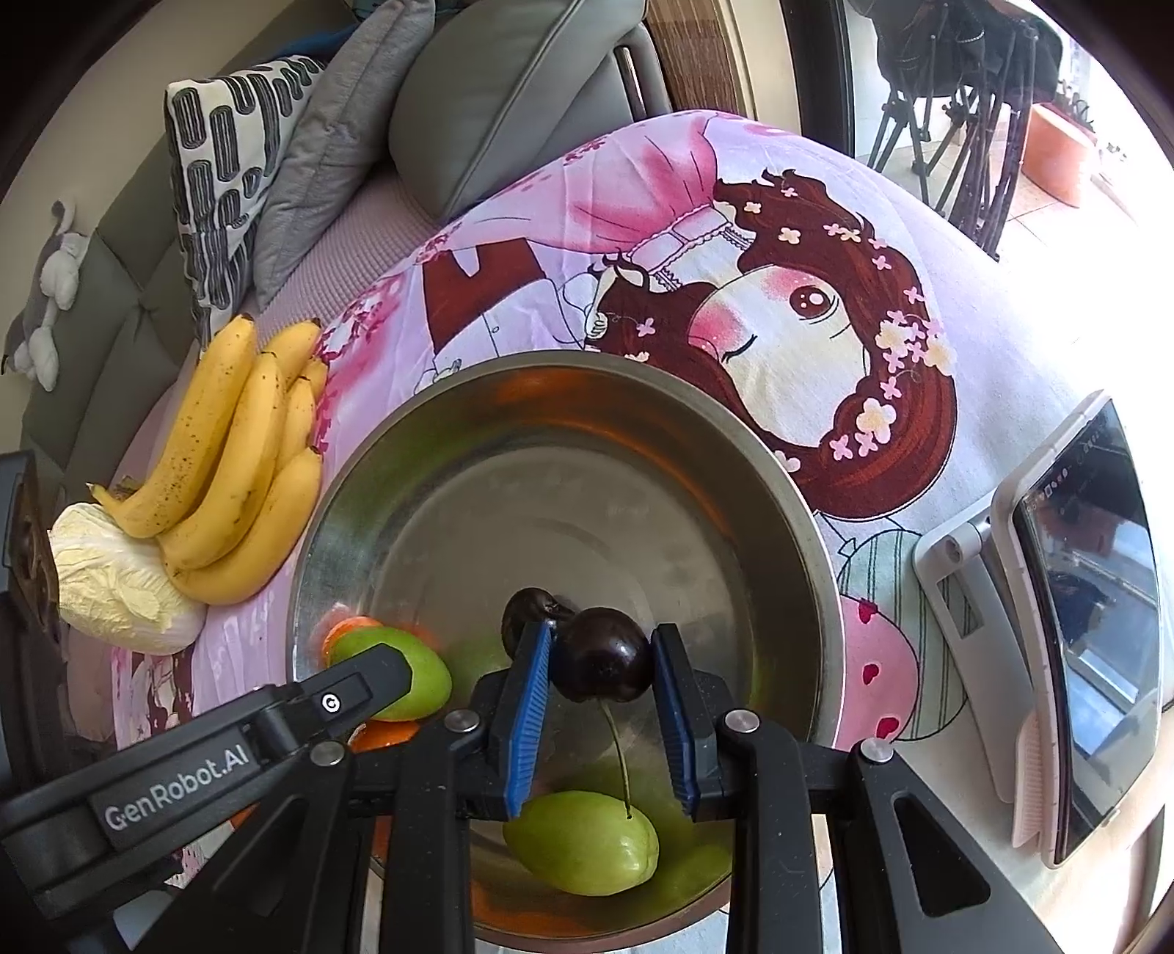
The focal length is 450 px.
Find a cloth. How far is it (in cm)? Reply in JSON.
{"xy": [727, 253], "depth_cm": 19.2}
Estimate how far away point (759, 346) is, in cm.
17.1
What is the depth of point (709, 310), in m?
0.184
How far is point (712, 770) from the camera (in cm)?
6.9
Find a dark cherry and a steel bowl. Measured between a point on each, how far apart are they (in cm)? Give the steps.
Dark cherry: pixel (601, 657), depth ≈ 11.1 cm
Steel bowl: pixel (588, 478), depth ≈ 18.6 cm
Offset in the image plane ≈ 5.2 cm
Depth offset = 18.6 − 11.1 = 7.5 cm
Total distance = √(offset in the image plane² + depth offset²) = √(5.2² + 7.5²) = 9.1 cm
